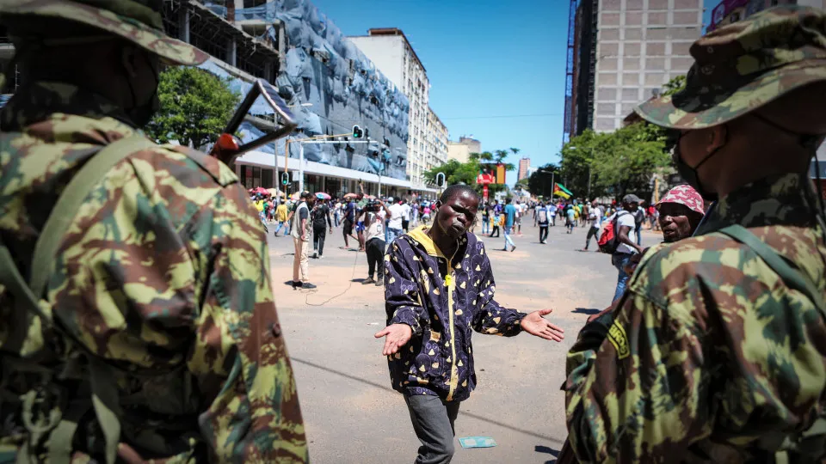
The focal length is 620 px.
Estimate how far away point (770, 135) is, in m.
1.143
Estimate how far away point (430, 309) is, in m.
2.017
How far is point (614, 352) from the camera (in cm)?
117.8
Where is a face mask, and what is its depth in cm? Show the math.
Location: (148, 106)
Edge pixels: (139, 126), (151, 60)
Apparent size = √((151 − 139)² + (126 − 60)²) = 67 px
True size ≈ 13.5 cm
Depth = focal length × true size ÷ apparent size = 620 × 13.5 ÷ 67 = 124.9 cm
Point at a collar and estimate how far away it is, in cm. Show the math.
Location: (764, 204)
Edge pixels: (697, 228), (814, 193)
Apparent size = √((814 − 697)² + (228 − 193)²) = 122 px
True size ≈ 22.6 cm
Depth = focal length × true size ÷ apparent size = 620 × 22.6 ÷ 122 = 114.9 cm
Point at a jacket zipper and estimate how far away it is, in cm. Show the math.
Location: (452, 330)
Edge pixels: (452, 400), (453, 253)
Apparent size = √((453 − 452)² + (400 − 253)²) = 147 px
True size ≈ 47.0 cm
Depth = focal length × true size ÷ apparent size = 620 × 47.0 ÷ 147 = 198.2 cm
